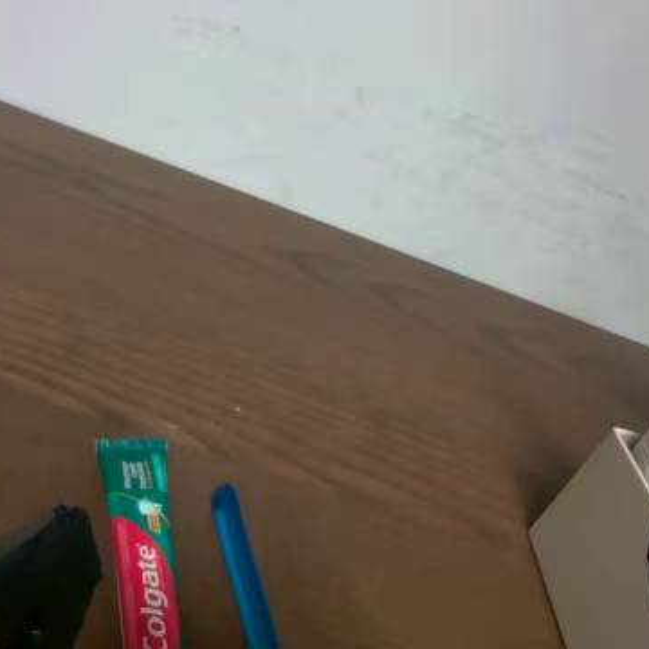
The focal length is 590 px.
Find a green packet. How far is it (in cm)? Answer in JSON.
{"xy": [132, 458], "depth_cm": 28.3}
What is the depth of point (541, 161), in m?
0.572
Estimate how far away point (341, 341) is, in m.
0.451
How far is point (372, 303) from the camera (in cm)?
51.4
